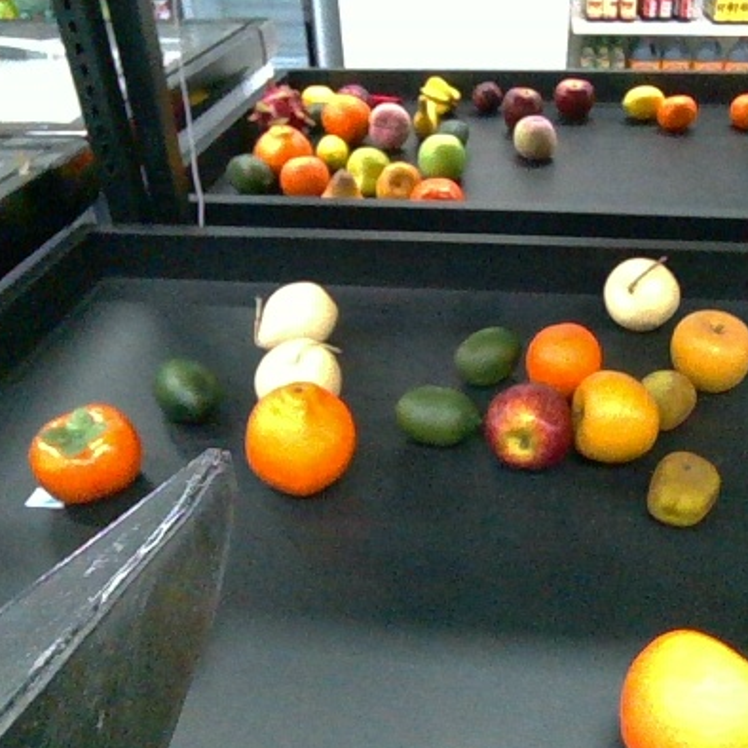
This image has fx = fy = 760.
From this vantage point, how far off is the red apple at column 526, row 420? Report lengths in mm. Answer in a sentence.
The depth of the red apple at column 526, row 420 is 676mm.

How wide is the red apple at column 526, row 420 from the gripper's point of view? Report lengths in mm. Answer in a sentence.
The width across the red apple at column 526, row 420 works out to 79mm.

